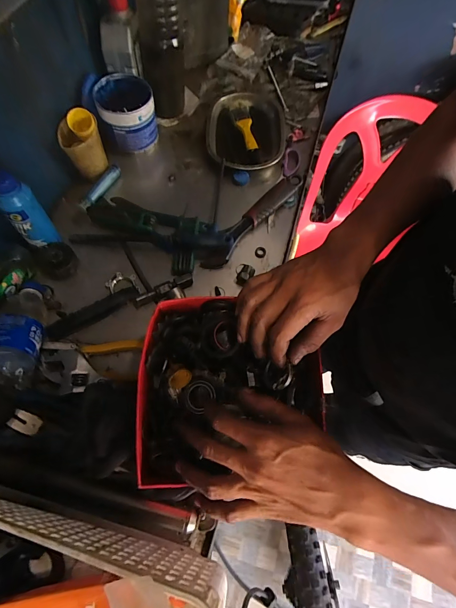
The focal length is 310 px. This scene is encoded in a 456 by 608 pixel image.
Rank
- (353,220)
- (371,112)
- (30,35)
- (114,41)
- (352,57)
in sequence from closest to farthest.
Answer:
(353,220)
(30,35)
(114,41)
(371,112)
(352,57)

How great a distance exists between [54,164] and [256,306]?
0.453 meters

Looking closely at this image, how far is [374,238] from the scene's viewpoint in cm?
32.6

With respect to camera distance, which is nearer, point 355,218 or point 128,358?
point 355,218

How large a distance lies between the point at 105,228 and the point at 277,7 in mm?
705

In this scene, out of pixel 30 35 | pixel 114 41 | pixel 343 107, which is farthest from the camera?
pixel 343 107

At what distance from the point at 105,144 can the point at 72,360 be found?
1.303ft

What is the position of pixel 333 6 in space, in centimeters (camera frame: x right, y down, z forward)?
(27.7, -78.5, 82.2)

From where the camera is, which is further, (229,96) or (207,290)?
(229,96)

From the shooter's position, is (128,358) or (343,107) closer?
(128,358)

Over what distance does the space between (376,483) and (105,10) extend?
2.459 ft

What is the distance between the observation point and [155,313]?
14.42 inches

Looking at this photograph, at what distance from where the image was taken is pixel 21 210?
1.386ft

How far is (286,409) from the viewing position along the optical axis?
0.308m

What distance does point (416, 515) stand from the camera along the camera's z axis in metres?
0.253

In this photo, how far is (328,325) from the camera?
33.1 centimetres

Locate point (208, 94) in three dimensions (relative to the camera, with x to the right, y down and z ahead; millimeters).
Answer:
(-44, -458, 682)

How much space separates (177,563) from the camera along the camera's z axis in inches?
9.13

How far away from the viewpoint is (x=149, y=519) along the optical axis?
1.179 ft

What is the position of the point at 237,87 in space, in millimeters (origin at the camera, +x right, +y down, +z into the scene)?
(22, -491, 708)

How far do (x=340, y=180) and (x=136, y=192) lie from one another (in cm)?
98.7

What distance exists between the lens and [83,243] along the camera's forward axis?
53.6 cm

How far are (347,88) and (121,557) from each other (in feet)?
4.746
